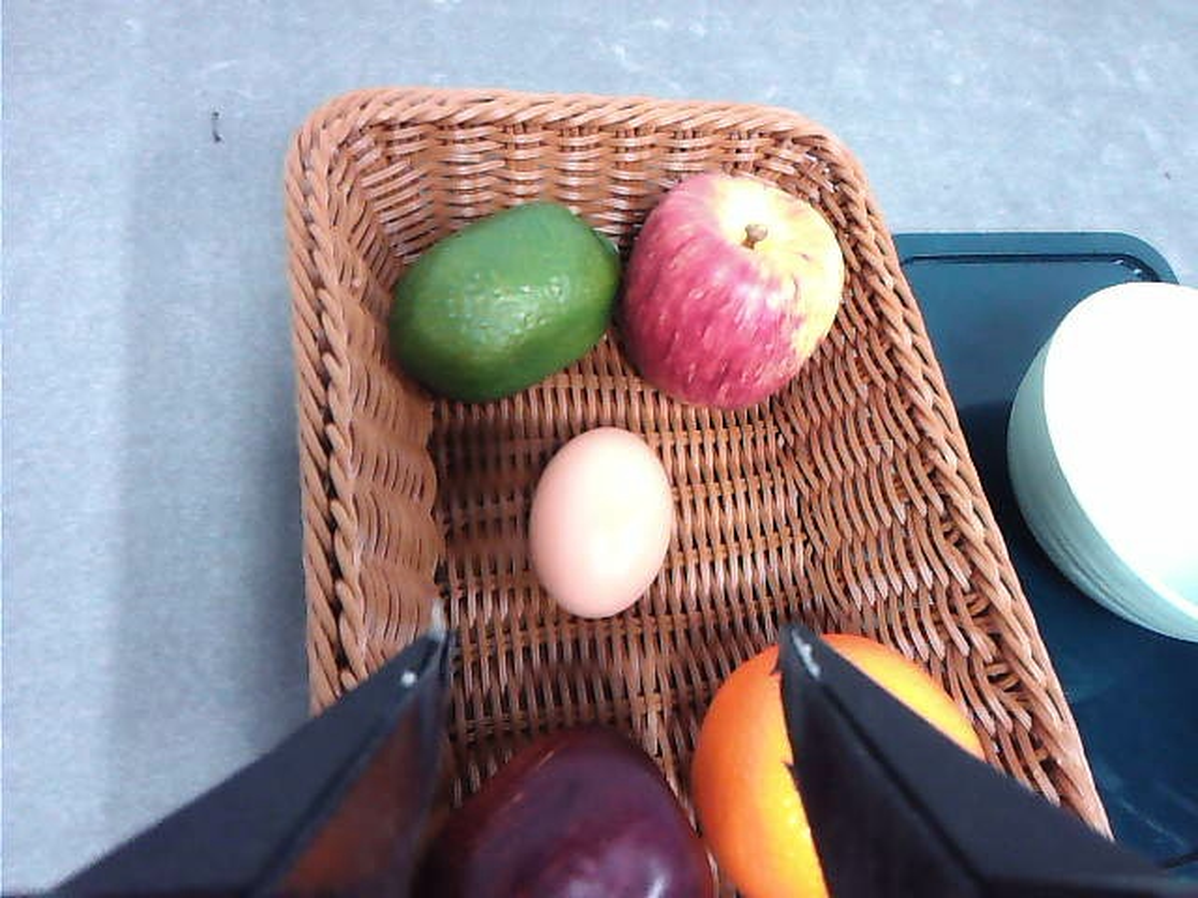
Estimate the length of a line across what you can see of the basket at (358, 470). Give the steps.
Physical span ≈ 23.4 cm
Edges: (679, 793), (719, 104)
Span in the image = √((719 - 679)² + (793 - 104)²) = 690 px
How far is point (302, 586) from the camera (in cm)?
26.8
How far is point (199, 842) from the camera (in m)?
0.075
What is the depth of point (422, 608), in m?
0.247
